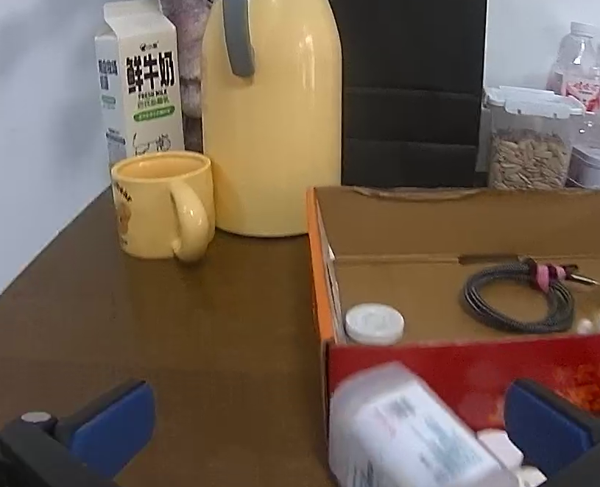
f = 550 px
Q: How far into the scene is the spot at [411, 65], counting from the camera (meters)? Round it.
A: The spot at [411, 65] sits about 0.60m away.
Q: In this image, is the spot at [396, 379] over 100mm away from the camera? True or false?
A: true
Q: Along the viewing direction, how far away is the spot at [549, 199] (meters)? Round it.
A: Roughly 0.46m.
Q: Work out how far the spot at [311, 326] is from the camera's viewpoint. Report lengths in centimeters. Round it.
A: Its depth is about 39cm.
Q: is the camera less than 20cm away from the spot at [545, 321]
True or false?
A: false
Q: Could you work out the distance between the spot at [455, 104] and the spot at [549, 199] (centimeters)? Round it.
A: ~20cm
